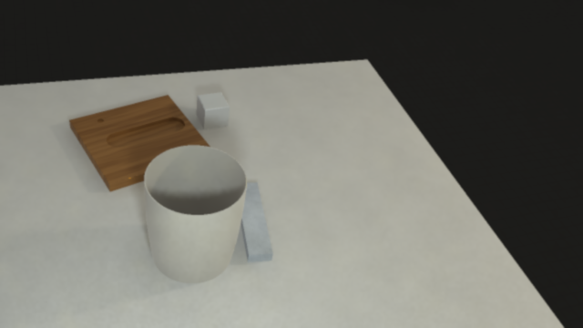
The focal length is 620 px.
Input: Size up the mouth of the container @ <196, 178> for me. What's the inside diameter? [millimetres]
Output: 125
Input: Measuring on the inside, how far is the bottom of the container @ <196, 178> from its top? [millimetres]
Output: 138
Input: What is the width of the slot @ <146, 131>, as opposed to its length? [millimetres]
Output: 37
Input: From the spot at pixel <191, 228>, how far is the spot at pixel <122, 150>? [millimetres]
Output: 296
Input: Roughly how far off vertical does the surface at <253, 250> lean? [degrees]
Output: 87
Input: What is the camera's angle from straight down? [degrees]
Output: 49
